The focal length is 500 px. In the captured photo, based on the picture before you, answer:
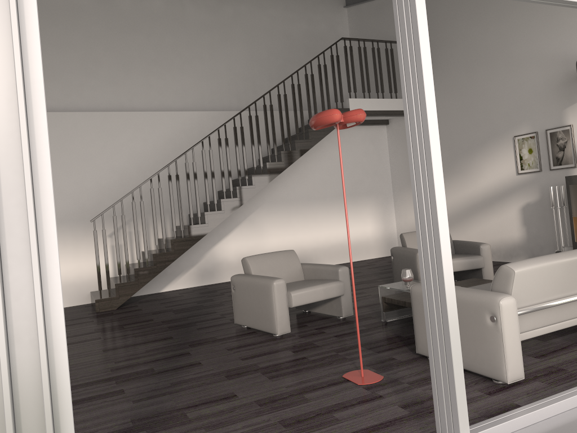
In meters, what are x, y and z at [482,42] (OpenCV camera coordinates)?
(3.09, -2.46, 7.95)

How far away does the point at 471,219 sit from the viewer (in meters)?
8.44

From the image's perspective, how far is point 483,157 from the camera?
26.6 ft

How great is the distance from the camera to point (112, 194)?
8004mm

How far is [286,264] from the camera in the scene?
17.8 feet

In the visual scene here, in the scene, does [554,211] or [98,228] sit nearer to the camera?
[554,211]

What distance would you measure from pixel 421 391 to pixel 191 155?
6373 mm

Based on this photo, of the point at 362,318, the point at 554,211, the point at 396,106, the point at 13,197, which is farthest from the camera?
the point at 396,106

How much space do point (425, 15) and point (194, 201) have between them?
6.79 meters

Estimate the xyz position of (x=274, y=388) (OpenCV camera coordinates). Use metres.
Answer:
(-0.09, 1.27, 3.31)

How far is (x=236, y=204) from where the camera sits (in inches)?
309

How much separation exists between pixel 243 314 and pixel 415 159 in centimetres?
326

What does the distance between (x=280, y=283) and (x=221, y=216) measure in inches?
130

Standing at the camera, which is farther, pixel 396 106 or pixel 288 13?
pixel 288 13

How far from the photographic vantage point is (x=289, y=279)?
5.37m

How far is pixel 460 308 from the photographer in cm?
320

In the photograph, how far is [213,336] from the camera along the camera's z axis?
4894 mm

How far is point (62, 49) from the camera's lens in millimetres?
8746

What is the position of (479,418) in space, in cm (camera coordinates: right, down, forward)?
(99, 115, 260)

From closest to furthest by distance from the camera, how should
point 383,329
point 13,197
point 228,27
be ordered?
point 13,197, point 383,329, point 228,27

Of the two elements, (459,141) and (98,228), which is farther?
(459,141)

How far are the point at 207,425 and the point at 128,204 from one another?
5805 mm

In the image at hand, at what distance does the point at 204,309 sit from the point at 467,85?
5.55 meters
